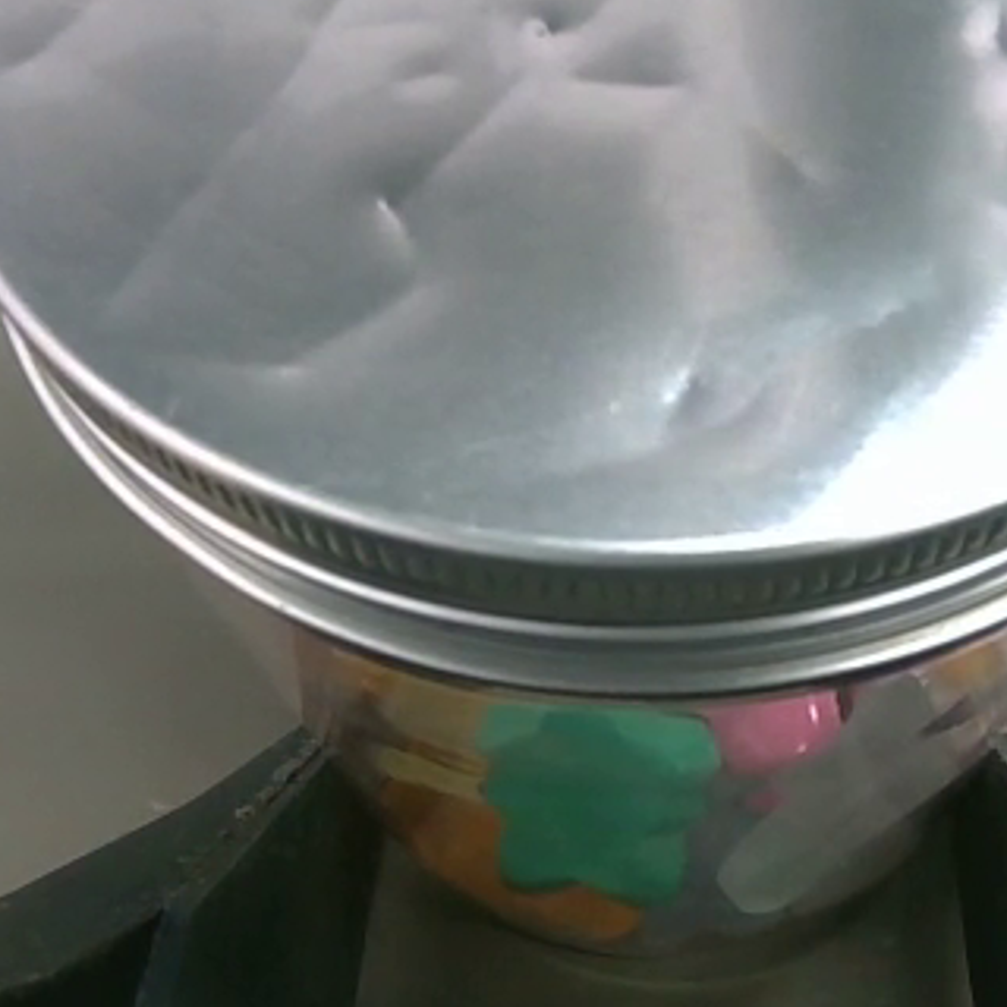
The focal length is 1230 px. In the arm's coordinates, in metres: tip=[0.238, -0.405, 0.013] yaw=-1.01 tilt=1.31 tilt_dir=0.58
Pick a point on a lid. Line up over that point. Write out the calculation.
Lid: pixel (643, 256)
Going straight down, the gripper lands at: (662, 739)
Gap right in the picture: about 0.005 m
Gap up in the picture: about -0.007 m (measured in the arm's xy plane; from this camera angle, the point appears above the landing spot)
Picture right, in the arm's axes = (cos(yaw), sin(yaw)) = (cos(-1.01), sin(-1.01)) = (0.532, -0.847)
Picture up, in the arm's axes = (-sin(yaw), cos(yaw)) = (0.847, 0.532)
Move = gap right * picture right + gap up * picture up = 0.005 * (0.532, -0.847) + (-0.007) * (0.847, 0.532) = (-0.003, -0.008) m
New position = tip + move = (0.238, -0.405) + (-0.003, -0.008) = (0.235, -0.413) m
Distance to move = sqrt((-0.003)^2 + (-0.008)^2) = 0.009 m
Lined up before moving (within 0.02 m)? 0.009 < 0.02, so yes
